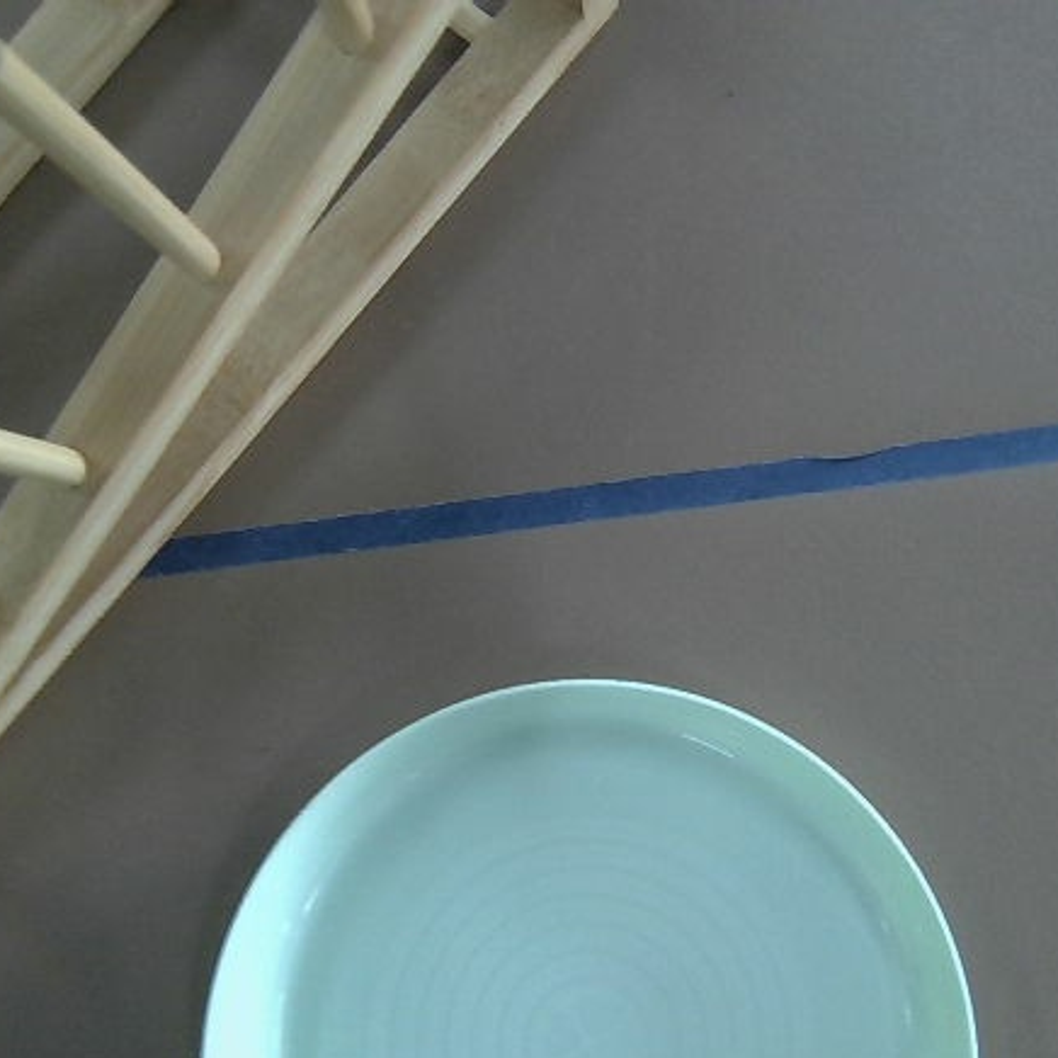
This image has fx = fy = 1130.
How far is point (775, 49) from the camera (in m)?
0.312
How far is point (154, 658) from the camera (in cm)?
30.7
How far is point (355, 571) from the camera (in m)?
0.306
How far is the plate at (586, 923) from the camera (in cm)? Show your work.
Actual size ~ 17.5 cm
Edge pixels: (234, 922), (945, 922)
Apparent size = 945 - 234 = 711 px
Distance from the camera = focal length * actual size / apparent size = 1130 * 17.5 / 711 = 27.8 cm
